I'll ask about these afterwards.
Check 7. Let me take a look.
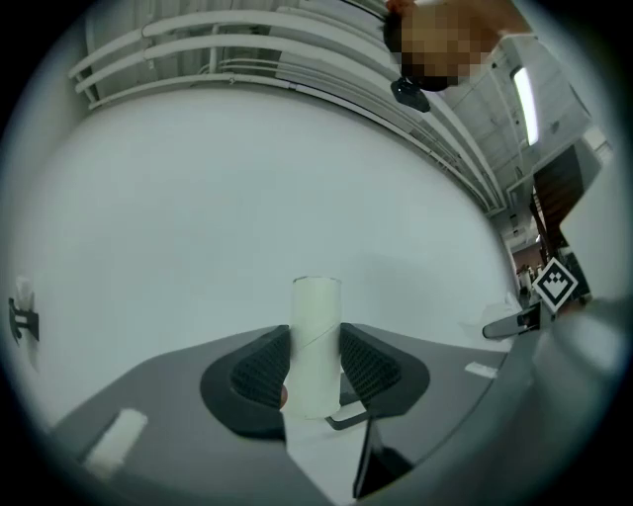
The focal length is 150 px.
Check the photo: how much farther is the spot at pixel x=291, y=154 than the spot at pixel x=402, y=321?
9.5 centimetres.
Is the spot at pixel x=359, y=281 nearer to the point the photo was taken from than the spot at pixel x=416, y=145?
Yes.
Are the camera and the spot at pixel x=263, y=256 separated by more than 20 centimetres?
Yes.
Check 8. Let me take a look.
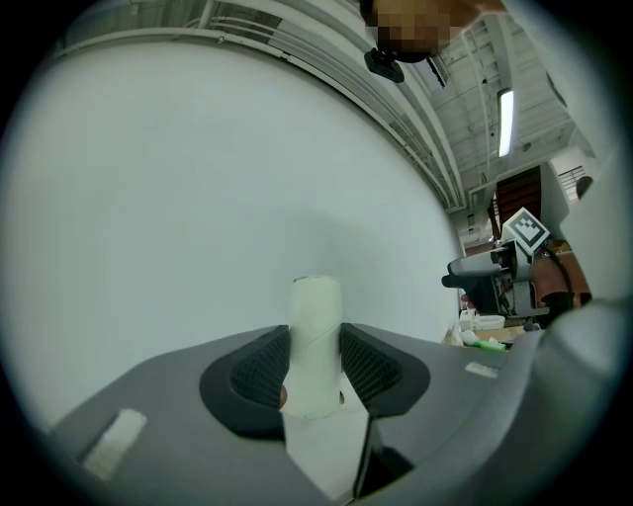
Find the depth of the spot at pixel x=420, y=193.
122.9 centimetres.
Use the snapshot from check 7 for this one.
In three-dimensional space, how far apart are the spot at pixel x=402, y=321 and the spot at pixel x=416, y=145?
152.7 centimetres.
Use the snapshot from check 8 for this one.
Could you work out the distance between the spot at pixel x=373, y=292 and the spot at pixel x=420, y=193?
134.0 centimetres.
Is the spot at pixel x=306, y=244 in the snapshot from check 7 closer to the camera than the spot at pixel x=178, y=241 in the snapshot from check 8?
No.
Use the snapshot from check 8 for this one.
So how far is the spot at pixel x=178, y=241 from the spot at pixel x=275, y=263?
18.8 centimetres.
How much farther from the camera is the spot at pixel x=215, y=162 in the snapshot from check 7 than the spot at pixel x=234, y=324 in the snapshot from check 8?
13.8 centimetres.
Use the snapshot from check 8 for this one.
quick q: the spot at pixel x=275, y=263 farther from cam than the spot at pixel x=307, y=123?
No.
